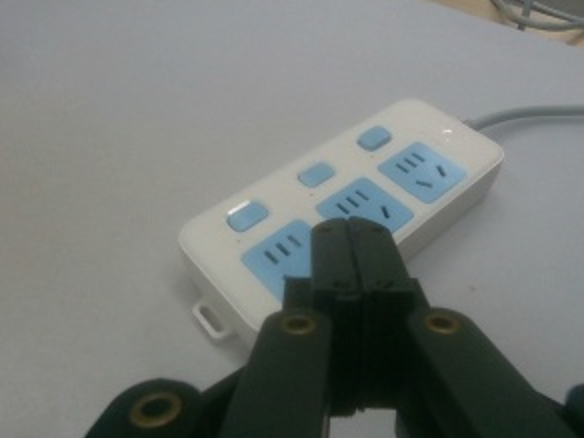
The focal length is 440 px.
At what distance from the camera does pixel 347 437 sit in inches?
6.52

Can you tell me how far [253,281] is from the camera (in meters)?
0.176

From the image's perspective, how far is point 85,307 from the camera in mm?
203

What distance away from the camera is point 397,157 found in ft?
0.739

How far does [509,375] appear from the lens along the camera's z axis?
0.059 m

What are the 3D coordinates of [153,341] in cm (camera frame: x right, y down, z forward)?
(-6.1, 5.3, 19.2)

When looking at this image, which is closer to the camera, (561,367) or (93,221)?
(561,367)

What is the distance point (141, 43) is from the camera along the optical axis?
35.6 cm

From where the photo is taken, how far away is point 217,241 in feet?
0.620

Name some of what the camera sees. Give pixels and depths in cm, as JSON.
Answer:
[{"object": "power strip", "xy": [355, 197], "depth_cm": 20.7}]

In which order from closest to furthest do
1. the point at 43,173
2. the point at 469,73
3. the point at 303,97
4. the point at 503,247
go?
the point at 503,247, the point at 43,173, the point at 303,97, the point at 469,73

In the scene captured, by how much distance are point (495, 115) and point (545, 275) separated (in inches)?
4.48

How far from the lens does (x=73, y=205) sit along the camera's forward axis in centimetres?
24.4

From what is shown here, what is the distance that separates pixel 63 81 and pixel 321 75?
0.618ft

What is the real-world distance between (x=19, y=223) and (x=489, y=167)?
9.79 inches

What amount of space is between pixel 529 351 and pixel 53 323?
0.213 metres

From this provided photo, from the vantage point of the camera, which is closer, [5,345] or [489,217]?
[5,345]

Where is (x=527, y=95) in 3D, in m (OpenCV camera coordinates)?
(0.175, -0.092, 0.317)
